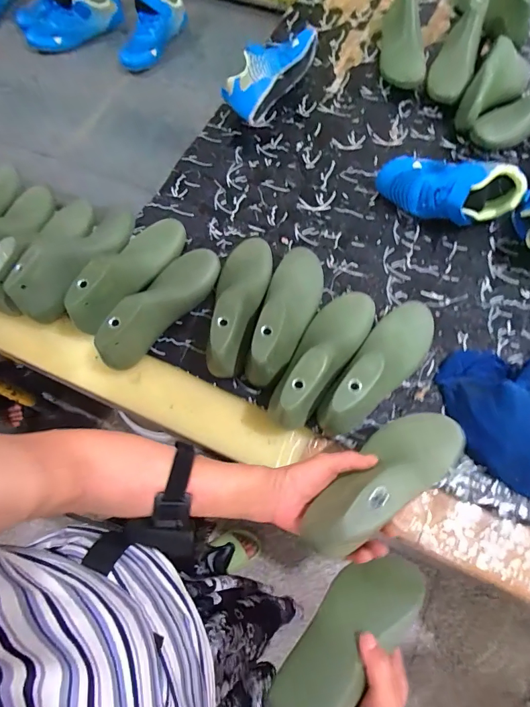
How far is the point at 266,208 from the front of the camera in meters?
0.741

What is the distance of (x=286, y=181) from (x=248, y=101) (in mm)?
199

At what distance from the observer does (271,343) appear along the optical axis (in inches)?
20.54

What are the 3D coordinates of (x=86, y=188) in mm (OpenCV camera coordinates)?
(-443, -406, 1000)

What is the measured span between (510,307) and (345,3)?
835 mm

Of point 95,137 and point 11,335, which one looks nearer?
point 11,335

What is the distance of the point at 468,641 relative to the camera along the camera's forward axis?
108.4 cm

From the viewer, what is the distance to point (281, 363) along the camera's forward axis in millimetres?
567

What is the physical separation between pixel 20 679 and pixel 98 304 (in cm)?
49.7

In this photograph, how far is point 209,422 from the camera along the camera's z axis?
1.965ft

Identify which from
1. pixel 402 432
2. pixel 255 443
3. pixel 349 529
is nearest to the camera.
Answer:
pixel 349 529

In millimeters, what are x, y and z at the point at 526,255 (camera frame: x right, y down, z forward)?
(428, -159, 672)

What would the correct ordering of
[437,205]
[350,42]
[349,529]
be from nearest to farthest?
[349,529]
[437,205]
[350,42]

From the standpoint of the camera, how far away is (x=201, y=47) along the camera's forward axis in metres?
1.040

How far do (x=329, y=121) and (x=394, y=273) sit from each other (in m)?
0.375

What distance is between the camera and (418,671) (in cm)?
105.5

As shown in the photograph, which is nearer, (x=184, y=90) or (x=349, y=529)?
(x=349, y=529)

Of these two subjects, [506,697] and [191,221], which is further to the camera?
[506,697]

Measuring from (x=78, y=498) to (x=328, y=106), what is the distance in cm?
84.4

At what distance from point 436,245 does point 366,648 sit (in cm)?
58.9

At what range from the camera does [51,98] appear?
40.35 inches

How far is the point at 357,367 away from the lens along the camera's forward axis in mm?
490

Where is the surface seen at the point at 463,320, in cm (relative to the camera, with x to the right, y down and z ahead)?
(30.3, -4.9, 62.3)
